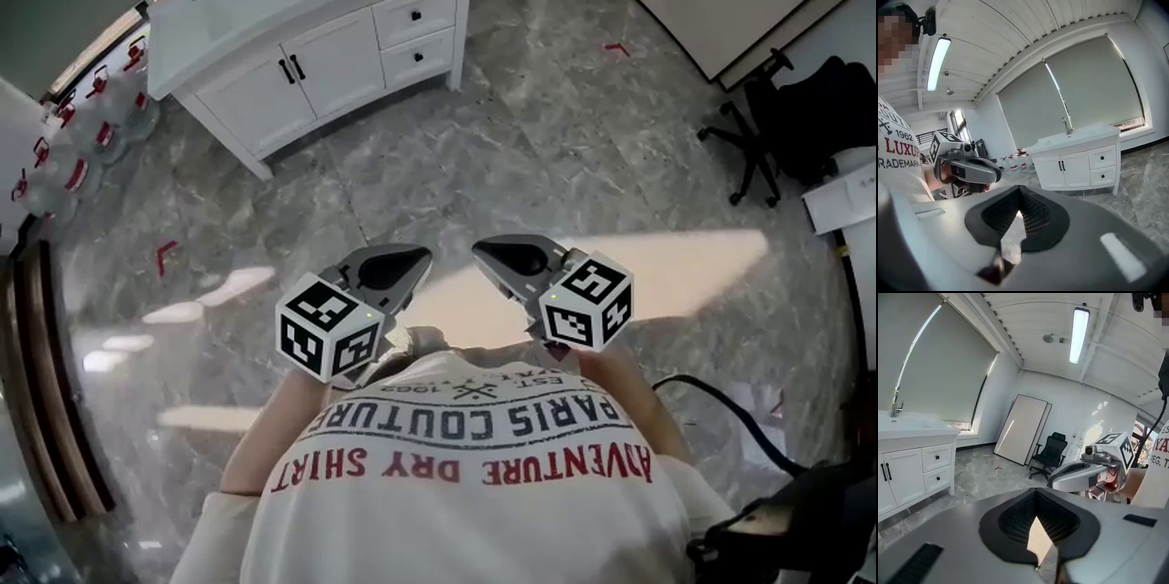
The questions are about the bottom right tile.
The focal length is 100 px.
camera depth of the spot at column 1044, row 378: 2.90 metres
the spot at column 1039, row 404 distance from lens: 2.64 metres
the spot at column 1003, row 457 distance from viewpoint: 2.61 metres
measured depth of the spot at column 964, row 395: 2.02 metres
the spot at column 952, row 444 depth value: 0.88 metres
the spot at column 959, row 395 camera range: 1.92 metres
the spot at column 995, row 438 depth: 3.41 metres
